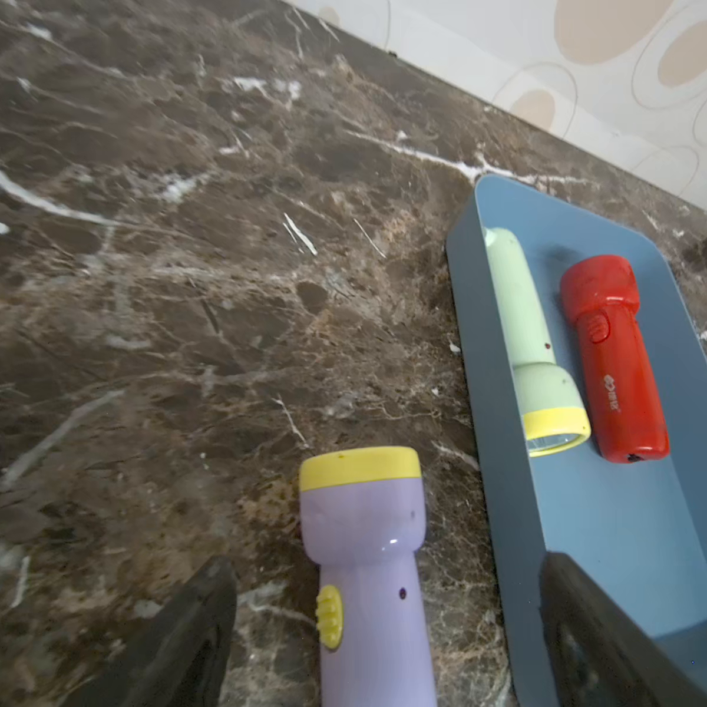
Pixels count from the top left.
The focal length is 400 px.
Q: If a strip of tape covers one side edge of the picture far enough to hide the pale green flashlight located at 554,416 but not the lilac flashlight located at 362,487, which edge is it on: right or left?
A: right B: left
A: A: right
Q: Suppose a bug flipped the camera feed horizontally. Would the pale green flashlight located at 554,416 then show up to the left or right of the lilac flashlight located at 362,487?
A: left B: right
A: A: left
